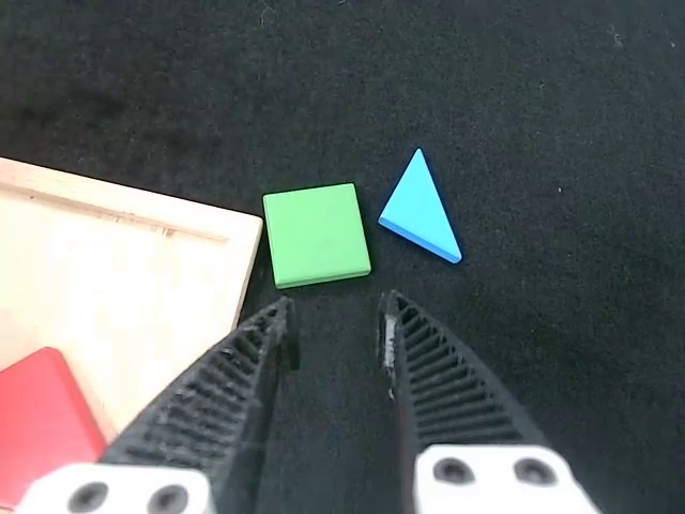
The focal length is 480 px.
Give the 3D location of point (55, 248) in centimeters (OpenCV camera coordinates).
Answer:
(-10.5, 0.0, 18.2)

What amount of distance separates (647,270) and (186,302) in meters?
0.18

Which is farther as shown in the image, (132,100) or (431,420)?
(132,100)

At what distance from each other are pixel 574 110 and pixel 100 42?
0.684 ft

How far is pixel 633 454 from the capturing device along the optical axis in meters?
0.17

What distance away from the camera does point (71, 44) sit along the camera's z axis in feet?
0.69

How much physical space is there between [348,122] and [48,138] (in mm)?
121

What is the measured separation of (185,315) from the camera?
17.6 centimetres

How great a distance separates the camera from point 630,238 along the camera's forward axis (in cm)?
19.6

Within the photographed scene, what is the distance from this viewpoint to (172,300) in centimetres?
17.8

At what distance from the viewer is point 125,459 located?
78 millimetres

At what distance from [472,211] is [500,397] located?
0.363ft

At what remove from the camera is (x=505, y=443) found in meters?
0.09

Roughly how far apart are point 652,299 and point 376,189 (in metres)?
0.12

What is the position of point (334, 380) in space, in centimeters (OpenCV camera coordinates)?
(-0.1, 4.7, 17.3)

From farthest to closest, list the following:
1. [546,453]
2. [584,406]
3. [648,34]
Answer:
[648,34] → [584,406] → [546,453]

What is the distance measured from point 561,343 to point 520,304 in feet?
0.07

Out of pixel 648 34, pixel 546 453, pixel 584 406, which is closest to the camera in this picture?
pixel 546 453

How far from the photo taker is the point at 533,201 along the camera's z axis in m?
0.20

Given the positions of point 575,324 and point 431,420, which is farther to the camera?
point 575,324

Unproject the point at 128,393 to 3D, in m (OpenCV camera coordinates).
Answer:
(-0.071, 0.049, 0.167)

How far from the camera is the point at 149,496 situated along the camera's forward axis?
2.68 inches

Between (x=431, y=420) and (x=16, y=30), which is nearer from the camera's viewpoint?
(x=431, y=420)
